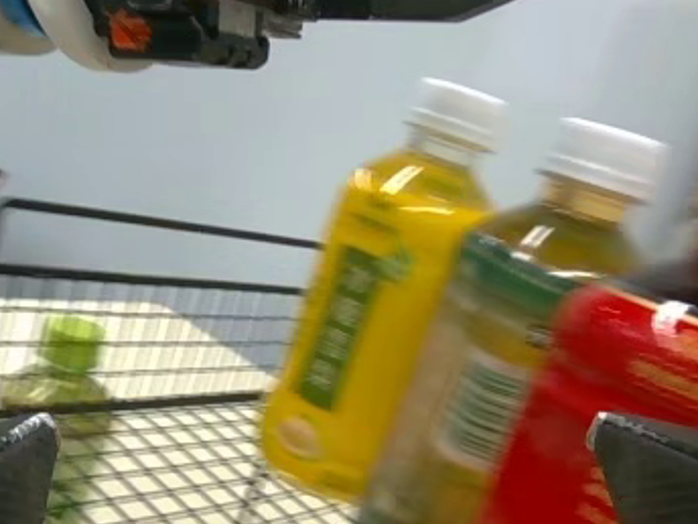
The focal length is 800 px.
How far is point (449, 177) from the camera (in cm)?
26.1
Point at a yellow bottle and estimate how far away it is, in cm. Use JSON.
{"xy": [402, 218], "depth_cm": 25.3}
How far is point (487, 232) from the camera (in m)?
0.229
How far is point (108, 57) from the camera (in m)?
0.216
